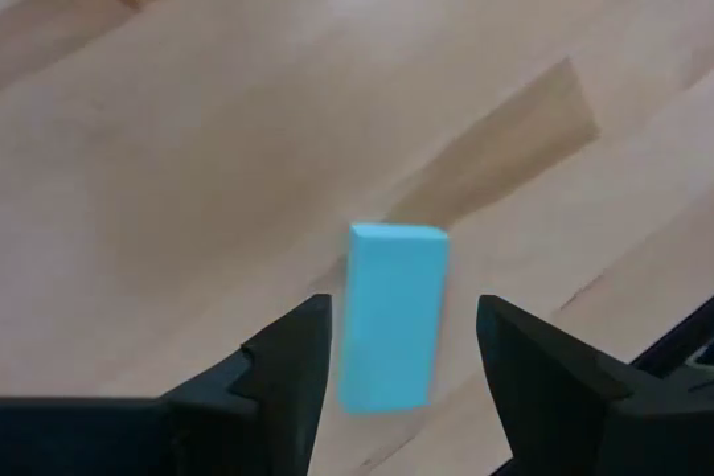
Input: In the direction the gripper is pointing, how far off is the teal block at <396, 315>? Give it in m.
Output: 0.024
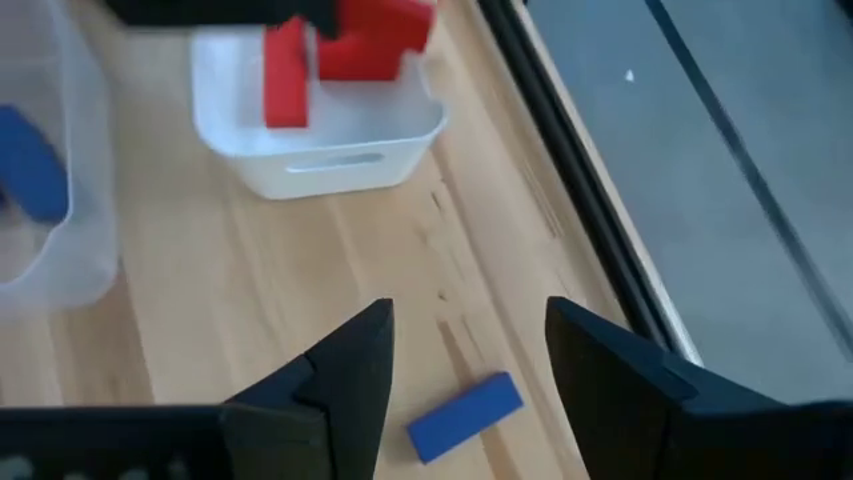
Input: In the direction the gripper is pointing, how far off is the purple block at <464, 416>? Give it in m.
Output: 0.123
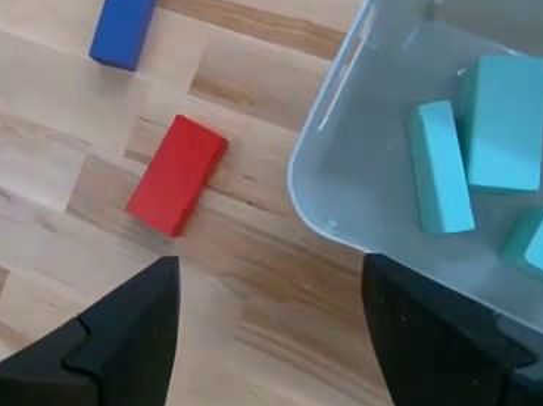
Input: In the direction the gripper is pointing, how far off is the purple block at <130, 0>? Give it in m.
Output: 0.199
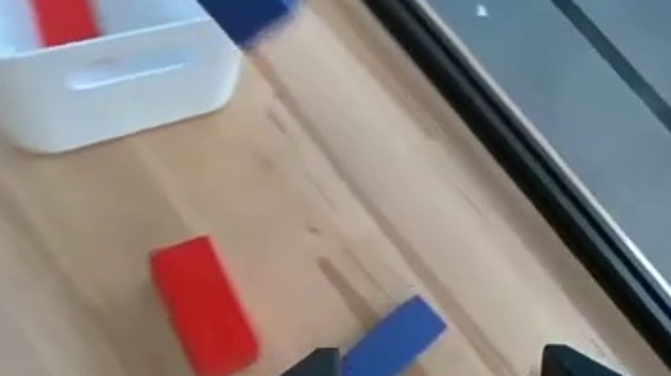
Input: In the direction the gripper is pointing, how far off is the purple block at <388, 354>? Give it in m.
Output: 0.177
